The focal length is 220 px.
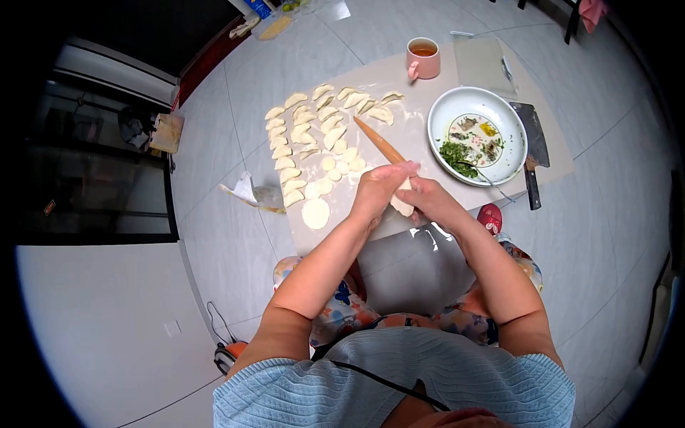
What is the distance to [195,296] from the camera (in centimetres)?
116.4

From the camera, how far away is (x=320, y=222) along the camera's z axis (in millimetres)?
554

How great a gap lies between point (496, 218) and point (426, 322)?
0.505 m

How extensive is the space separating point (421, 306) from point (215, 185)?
127.6 centimetres

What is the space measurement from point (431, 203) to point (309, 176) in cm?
35.5

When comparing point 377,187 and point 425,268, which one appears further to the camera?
point 425,268

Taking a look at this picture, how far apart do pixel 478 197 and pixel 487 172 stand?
2.50 inches

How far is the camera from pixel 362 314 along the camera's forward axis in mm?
502

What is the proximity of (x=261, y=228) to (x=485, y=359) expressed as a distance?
1.015m

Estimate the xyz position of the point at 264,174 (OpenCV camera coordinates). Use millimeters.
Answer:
(-430, -229, 1022)

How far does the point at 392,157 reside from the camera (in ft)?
1.590

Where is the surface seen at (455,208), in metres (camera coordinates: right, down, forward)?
(0.155, -0.018, 0.301)

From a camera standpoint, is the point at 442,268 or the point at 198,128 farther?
the point at 198,128

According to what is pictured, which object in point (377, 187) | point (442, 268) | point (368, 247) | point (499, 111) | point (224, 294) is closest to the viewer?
point (377, 187)

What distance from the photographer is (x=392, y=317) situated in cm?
46.4

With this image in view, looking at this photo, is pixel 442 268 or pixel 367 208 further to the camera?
pixel 442 268

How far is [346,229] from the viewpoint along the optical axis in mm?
348

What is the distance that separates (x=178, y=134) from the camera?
4.308 ft

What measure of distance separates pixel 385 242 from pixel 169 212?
1.513 metres

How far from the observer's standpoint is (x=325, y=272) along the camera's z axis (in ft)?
1.122

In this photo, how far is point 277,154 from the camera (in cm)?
58.8

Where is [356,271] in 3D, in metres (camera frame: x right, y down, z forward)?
(0.022, 0.194, 0.828)

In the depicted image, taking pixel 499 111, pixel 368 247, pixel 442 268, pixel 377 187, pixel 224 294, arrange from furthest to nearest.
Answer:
pixel 224 294 > pixel 368 247 > pixel 442 268 > pixel 499 111 > pixel 377 187
